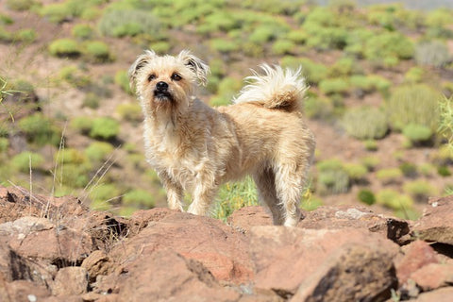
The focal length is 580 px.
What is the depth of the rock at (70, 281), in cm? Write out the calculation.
Edge pixels: (51, 285), (88, 285)
Real size ≈ 23.0 cm
Size in pixels = 88 − 51 = 37 px
Depth = focal length × real size / size in pixels = 580 × 23.0 / 37 = 360.5 cm
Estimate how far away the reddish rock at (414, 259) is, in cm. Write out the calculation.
Edge pixels: (397, 276), (436, 252)
Real size ≈ 26.2 cm
Size in pixels = √((436 − 397)² + (276 − 252)²) = 46 px
Depth = focal length × real size / size in pixels = 580 × 26.2 / 46 = 330.3 cm
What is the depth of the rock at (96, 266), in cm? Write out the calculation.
Edge pixels: (87, 278), (112, 262)
Real size ≈ 20.1 cm
Size in pixels = √((112 − 87)² + (278 − 262)²) = 30 px
Depth = focal length × real size / size in pixels = 580 × 20.1 / 30 = 388.6 cm
